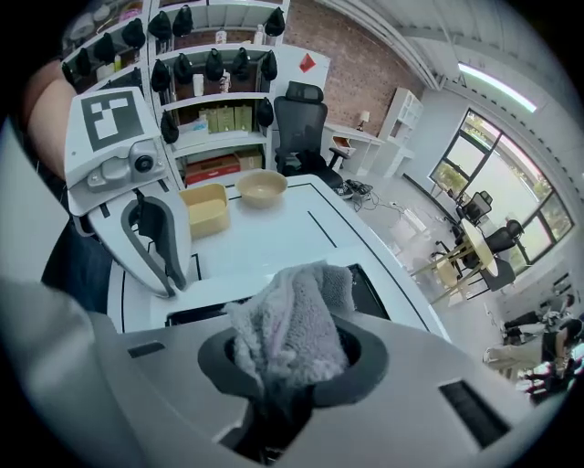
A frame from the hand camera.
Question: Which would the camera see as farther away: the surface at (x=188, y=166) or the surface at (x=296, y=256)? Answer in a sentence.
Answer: The surface at (x=188, y=166) sits farther back.

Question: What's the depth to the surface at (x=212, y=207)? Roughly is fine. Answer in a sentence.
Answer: I'd say 0.29 m.

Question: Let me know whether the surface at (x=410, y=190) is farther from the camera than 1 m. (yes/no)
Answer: yes

